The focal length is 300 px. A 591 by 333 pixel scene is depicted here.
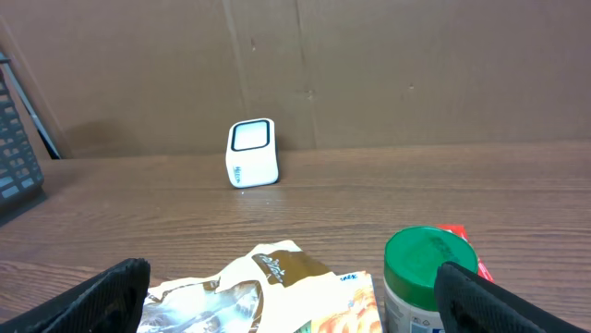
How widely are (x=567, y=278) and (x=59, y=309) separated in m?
0.383

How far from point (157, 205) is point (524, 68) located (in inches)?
26.24

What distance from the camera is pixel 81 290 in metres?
0.070

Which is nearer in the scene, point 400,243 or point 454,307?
point 454,307

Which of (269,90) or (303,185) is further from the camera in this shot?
(269,90)

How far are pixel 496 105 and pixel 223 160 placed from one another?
0.546 metres

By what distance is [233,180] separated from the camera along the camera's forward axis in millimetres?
541

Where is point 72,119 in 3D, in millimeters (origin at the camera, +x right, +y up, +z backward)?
(-609, 126, -820)

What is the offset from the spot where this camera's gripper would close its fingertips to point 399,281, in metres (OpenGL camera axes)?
(0.075, -0.047, -0.116)

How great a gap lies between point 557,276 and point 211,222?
0.416 metres

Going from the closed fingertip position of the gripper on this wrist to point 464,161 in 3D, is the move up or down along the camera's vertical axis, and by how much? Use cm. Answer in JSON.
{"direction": "up", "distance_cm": 4.1}

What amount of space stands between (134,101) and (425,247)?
0.739 metres

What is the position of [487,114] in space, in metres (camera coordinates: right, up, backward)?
(0.348, 0.091, -0.532)

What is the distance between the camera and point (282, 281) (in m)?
0.277

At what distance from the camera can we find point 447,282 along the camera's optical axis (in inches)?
3.46

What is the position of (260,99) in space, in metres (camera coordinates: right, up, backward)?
(-0.068, 0.139, -0.636)

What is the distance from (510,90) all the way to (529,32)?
89 millimetres

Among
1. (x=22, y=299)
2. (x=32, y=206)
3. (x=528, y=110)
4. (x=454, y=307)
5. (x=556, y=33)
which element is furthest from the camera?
(x=32, y=206)

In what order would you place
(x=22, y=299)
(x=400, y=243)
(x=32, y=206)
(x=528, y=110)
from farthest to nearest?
(x=32, y=206) → (x=528, y=110) → (x=22, y=299) → (x=400, y=243)

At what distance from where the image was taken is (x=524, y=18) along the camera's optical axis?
45.7 centimetres

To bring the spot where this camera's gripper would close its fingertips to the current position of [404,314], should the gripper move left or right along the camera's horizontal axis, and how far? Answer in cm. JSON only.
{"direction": "right", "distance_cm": 8.2}

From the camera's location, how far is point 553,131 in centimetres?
51.7

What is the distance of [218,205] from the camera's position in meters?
0.503

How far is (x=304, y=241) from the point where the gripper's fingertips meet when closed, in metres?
0.298

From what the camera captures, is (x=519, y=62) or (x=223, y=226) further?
(x=519, y=62)

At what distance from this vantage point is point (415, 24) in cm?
49.9

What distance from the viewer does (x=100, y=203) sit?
58.2cm
